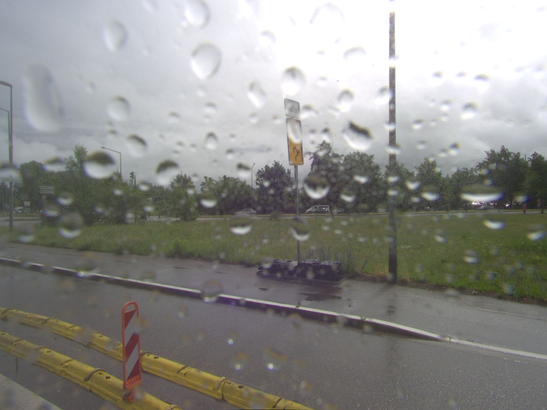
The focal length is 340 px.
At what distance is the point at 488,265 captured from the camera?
717cm

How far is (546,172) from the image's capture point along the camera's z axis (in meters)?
56.4

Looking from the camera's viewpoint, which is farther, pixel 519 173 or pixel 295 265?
pixel 519 173

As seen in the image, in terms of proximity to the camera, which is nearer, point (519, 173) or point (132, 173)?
point (132, 173)

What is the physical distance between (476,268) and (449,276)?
1169 mm

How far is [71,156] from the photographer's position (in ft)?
82.4

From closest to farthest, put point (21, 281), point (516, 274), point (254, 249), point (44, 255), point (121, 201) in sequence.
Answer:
1. point (516, 274)
2. point (21, 281)
3. point (254, 249)
4. point (44, 255)
5. point (121, 201)

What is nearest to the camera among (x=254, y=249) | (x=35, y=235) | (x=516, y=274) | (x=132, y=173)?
(x=516, y=274)

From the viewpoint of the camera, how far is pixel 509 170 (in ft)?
169

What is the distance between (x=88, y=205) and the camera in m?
24.4

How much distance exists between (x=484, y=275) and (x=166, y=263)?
24.0 ft

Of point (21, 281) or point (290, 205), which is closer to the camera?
point (21, 281)

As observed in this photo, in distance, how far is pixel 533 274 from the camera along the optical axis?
665 cm

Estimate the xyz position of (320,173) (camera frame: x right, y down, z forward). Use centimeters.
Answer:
(609, -391, 4391)

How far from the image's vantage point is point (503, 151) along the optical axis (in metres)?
52.9

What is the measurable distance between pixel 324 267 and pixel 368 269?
1.31 m

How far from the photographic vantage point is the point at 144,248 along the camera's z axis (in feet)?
35.9

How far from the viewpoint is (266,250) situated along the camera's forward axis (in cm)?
932

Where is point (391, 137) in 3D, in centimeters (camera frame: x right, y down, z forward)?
(222, -121, 635)

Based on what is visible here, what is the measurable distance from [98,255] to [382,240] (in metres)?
11.6

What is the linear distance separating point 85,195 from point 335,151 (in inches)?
1239

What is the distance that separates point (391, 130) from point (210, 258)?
553 centimetres

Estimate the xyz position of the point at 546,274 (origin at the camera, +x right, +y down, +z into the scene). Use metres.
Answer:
(5.09, 1.24, 6.33)
